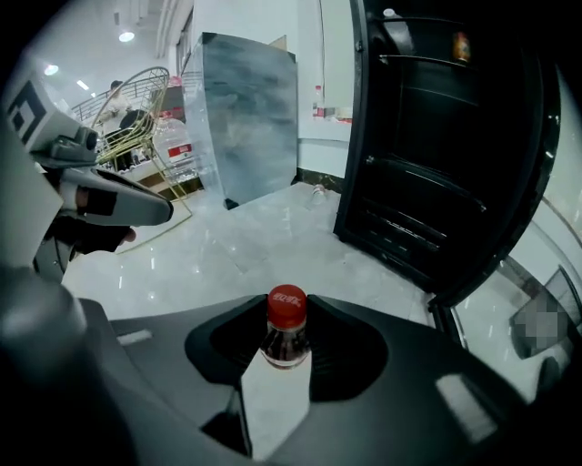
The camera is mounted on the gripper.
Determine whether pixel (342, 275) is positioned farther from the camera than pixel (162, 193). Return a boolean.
false
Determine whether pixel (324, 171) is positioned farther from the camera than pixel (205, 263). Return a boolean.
true
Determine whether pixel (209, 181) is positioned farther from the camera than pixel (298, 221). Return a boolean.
true
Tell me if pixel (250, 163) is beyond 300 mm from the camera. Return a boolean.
true
